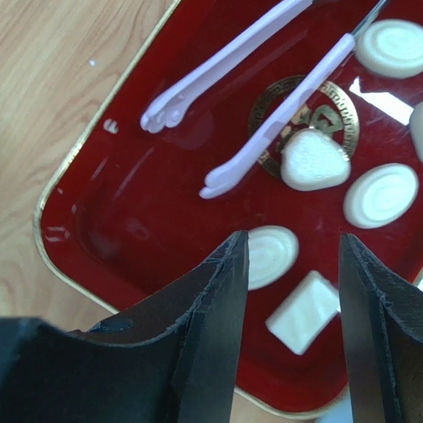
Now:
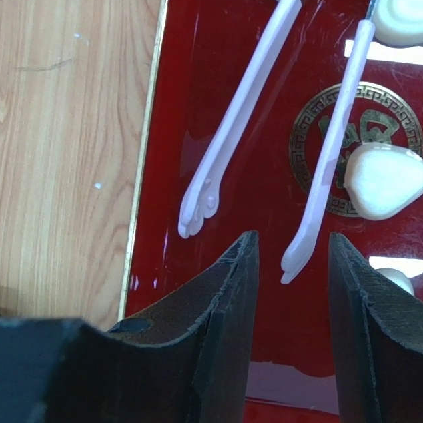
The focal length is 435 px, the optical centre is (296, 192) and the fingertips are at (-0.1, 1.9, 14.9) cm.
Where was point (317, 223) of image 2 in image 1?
[249, 163]
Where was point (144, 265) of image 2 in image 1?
[98, 141]
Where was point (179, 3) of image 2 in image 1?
out of view
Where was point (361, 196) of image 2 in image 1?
[290, 162]
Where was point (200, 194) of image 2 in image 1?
[169, 102]
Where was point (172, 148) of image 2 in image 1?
[165, 61]
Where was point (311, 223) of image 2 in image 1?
[243, 159]
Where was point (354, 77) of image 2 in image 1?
[323, 71]
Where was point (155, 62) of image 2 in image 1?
out of view
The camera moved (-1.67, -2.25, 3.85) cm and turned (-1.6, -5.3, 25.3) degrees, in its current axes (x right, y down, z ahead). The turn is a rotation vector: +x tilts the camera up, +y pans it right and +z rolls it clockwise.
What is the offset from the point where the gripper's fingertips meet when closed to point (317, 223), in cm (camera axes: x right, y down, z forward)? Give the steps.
Same point in image 1: (249, 163)
Lens distortion: small
Without the rotation = (249, 163) rotated by (1.6, 5.3, -25.3) degrees = (278, 165)
Parallax in y = 165 - 223 = -58 px
Pixels from centre = 165 - 192 = -27 px
Depth = (focal length × move down - pixels from centre × move ahead) / parallax = (435 × (-2.25) - (-27) × 3.85) / (-58) = (-978.75 - (-103.95)) / (-58) = -874.8 / (-58) = 15.1 cm
Right of the camera = (x - centre x) × depth / focal length = (317 - 296) × 15.1 / 435 = 0.7 cm
Down from the camera = (y - centre y) × depth / focal length = (223 - 192) × 15.1 / 435 = 1.1 cm
Offset = (right, down, depth) - fingertips = (0.7, 1.1, 15.1) - (-0.1, 1.9, 14.9) = (0.8, -0.8, 0.2) cm
Between the fingers? maybe
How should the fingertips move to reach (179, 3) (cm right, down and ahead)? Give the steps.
Same point in image 1: out of view, so can't triangulate
Depth ≈ 17.0 cm
Right of the camera = (x - centre x) × depth / focal length = (179 - 296) × 17.0 / 435 = -4.6 cm
Down from the camera = (y - centre y) × depth / focal length = (3 - 192) × 17.0 / 435 = -7.4 cm
Offset = (right, down, depth) - fingertips = (-4.6, -7.4, 17.0) - (-0.1, 1.9, 14.9) = (-4.5, -9.3, 2.1) cm
Between the fingers? no
